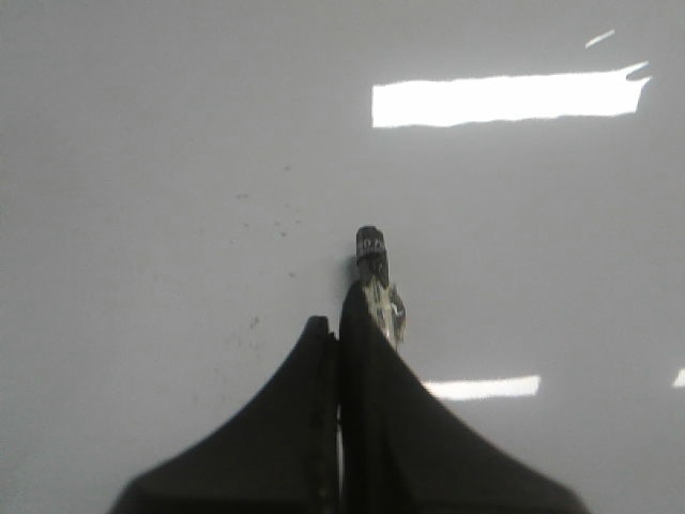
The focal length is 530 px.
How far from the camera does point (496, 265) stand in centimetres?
38.3

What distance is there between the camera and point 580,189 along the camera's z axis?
403mm

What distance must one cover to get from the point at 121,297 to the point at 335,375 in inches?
11.85

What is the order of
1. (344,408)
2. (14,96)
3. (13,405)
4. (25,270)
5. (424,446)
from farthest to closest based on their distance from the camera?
1. (14,96)
2. (25,270)
3. (13,405)
4. (344,408)
5. (424,446)

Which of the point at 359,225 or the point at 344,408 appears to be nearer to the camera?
the point at 344,408

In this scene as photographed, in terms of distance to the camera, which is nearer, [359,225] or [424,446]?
[424,446]

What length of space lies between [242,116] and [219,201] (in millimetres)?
73

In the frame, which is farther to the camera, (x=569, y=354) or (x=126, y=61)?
(x=126, y=61)

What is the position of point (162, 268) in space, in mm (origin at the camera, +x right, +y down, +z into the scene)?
(-127, 23, 371)

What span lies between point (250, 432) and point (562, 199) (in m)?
0.379

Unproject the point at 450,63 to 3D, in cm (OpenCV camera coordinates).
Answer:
(8.7, -14.0, 43.2)

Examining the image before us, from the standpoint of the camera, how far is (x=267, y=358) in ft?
1.164

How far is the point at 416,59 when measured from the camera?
17.02 inches

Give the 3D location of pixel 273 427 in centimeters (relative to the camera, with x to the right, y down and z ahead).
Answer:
(-0.9, 2.6, 7.1)

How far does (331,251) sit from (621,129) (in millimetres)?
249

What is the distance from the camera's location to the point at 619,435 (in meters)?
0.346

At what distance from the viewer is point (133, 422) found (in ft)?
1.112

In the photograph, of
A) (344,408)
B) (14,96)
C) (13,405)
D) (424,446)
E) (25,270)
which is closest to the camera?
(424,446)

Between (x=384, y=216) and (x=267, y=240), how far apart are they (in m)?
0.088

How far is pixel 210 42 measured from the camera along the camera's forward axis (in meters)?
0.430

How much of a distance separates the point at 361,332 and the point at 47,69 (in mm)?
417

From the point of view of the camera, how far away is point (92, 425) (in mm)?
338

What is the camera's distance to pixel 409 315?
1.208ft
